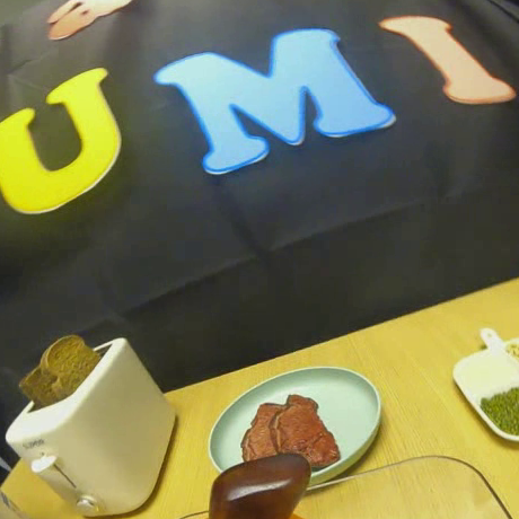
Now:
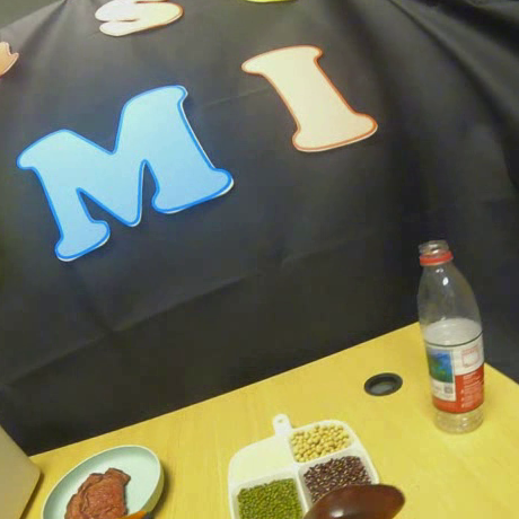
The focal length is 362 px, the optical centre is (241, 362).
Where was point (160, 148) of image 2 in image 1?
[319, 78]
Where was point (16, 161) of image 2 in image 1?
[152, 78]
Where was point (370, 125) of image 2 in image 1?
[508, 90]
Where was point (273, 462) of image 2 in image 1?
[502, 371]
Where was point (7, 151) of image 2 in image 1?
[137, 72]
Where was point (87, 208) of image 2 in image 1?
[242, 123]
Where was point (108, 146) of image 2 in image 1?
[263, 70]
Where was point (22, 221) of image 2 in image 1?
[158, 135]
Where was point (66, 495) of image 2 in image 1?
[233, 432]
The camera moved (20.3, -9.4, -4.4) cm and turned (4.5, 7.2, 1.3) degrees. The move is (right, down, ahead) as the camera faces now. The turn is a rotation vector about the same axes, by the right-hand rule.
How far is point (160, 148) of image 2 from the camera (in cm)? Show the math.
Same point in image 1: (319, 78)
Lens distortion: too large to triangulate
Estimated depth ≈ 49.6 cm
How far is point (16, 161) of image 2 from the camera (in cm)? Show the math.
Same point in image 1: (152, 78)
Lens distortion: too large to triangulate
Estimated depth ≈ 48.7 cm
